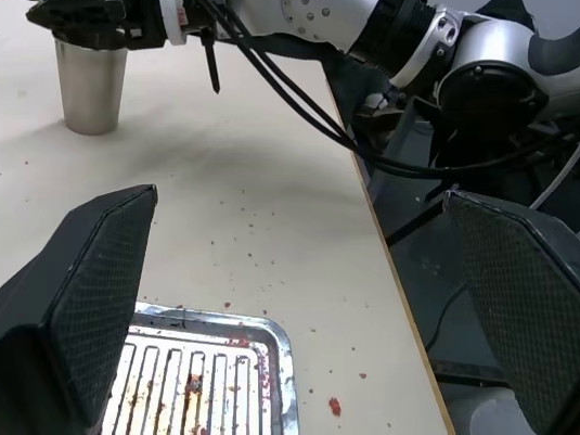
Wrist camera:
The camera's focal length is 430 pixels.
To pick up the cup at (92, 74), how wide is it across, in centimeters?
4.9cm.
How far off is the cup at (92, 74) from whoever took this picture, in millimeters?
345mm.
